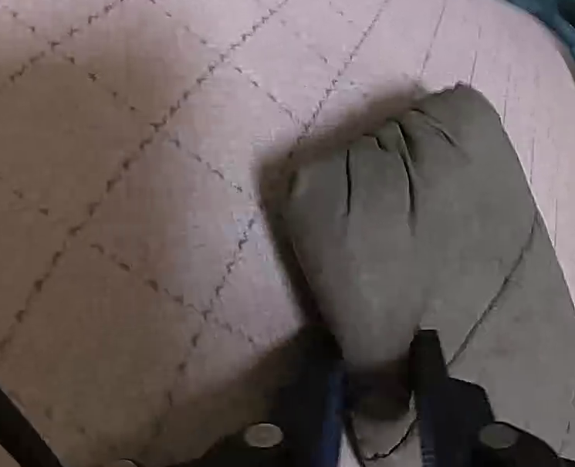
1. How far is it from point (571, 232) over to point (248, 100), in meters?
0.246 meters
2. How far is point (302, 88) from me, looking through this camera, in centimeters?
15.6 centimeters
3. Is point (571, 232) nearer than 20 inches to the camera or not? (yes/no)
Yes
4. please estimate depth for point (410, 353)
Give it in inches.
4.5 inches
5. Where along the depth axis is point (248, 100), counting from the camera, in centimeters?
13.8 centimeters
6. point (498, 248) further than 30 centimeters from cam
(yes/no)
No
